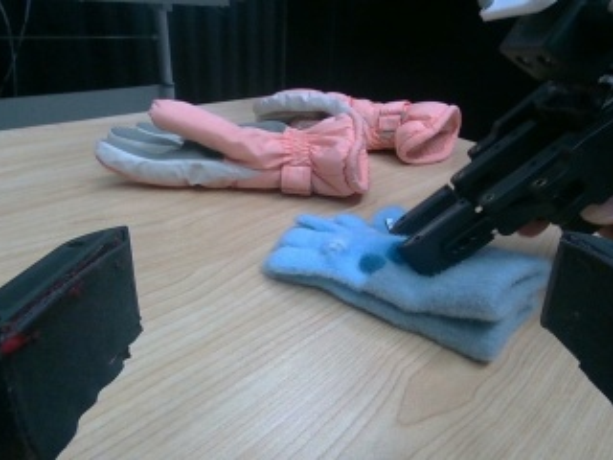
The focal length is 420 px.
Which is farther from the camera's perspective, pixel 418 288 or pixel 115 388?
pixel 418 288

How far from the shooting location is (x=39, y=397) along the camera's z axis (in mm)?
60

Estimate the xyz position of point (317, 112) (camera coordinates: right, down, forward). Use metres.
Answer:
(0.011, -0.118, 0.416)

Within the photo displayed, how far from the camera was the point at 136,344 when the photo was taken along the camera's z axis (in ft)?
0.581

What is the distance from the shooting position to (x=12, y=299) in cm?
6.1

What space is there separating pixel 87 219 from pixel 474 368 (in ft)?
0.798

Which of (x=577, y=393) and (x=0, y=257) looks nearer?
(x=577, y=393)

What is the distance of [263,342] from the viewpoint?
0.183 meters

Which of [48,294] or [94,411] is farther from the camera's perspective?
[94,411]

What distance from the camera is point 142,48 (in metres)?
1.693

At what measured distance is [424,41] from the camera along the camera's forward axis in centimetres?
99.3

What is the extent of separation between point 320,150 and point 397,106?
5.70 inches

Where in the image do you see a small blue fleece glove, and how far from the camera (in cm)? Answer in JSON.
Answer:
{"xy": [477, 296], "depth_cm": 17.6}

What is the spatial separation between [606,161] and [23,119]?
1740mm

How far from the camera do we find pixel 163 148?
0.321 meters

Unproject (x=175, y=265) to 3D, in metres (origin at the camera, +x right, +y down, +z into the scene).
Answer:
(-0.073, 0.020, 0.231)

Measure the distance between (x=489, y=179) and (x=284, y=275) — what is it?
11.7cm

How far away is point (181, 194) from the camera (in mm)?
311
